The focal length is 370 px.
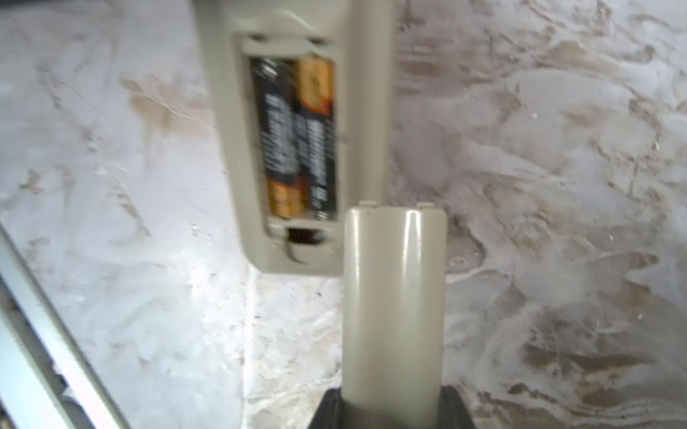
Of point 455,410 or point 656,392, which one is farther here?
point 656,392

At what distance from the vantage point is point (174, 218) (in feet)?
0.72

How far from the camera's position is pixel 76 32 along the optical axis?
24.6 centimetres

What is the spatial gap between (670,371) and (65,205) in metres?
0.34

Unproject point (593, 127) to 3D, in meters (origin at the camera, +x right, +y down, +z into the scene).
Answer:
(0.145, -0.047, 0.196)

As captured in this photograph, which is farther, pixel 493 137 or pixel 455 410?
pixel 493 137

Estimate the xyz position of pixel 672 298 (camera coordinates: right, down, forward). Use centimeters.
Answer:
(17.6, 4.2, 17.9)

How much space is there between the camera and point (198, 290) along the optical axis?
0.698 feet

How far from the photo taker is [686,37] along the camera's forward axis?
0.644ft

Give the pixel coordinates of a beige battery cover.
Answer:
(394, 315)

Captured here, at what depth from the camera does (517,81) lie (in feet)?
0.68

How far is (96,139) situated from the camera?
23.4 centimetres

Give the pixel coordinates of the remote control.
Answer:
(367, 97)

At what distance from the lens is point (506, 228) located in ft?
0.64

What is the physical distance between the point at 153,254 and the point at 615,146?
26.4 cm

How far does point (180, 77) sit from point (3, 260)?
0.435ft

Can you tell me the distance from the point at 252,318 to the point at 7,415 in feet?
0.44

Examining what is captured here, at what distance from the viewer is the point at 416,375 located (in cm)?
8.7

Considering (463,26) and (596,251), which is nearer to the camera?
(596,251)
